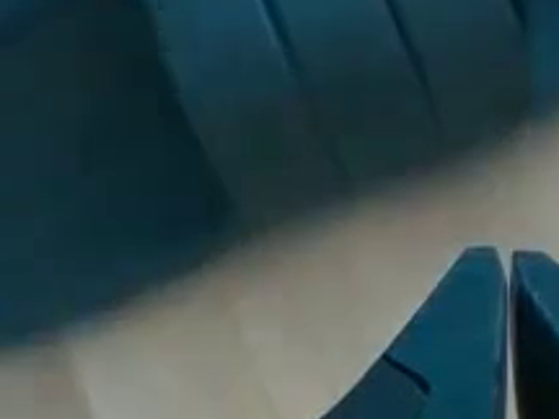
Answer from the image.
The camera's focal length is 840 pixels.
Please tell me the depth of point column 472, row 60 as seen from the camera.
16.8 cm.
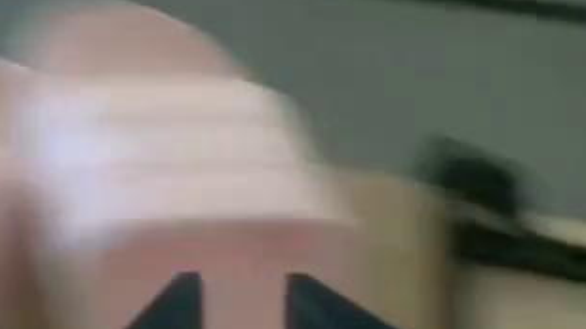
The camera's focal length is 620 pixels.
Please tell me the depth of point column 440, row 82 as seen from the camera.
147.5 cm.
